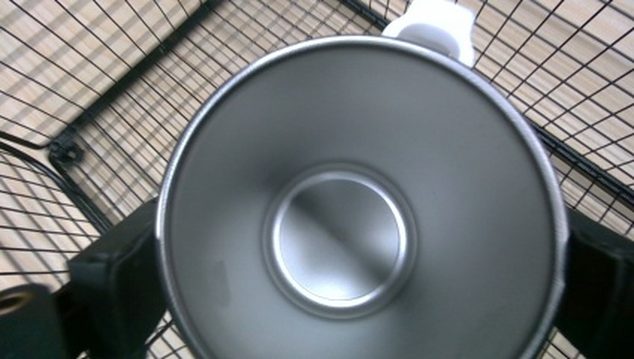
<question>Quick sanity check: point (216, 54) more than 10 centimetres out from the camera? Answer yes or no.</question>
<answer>Yes</answer>
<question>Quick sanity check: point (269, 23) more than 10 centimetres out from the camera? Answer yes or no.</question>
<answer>Yes</answer>
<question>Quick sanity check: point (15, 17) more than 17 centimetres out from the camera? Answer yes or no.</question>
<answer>Yes</answer>
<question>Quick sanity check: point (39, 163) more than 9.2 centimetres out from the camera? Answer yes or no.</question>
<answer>Yes</answer>
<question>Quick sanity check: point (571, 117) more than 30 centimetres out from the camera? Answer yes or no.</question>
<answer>No</answer>
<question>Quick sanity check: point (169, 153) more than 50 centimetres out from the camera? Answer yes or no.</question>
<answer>No</answer>
